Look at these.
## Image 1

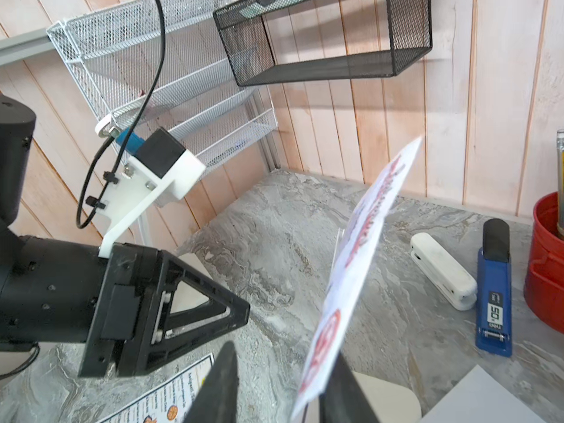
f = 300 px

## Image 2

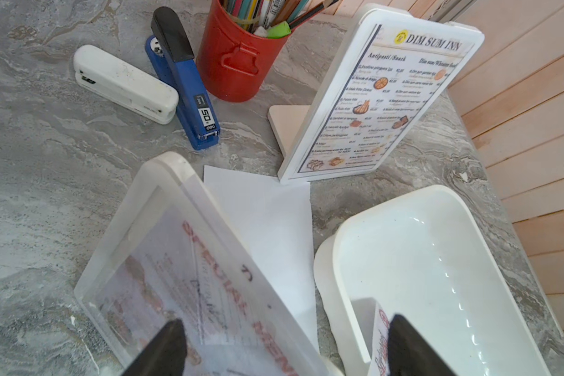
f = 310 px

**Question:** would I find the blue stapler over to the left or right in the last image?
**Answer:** left

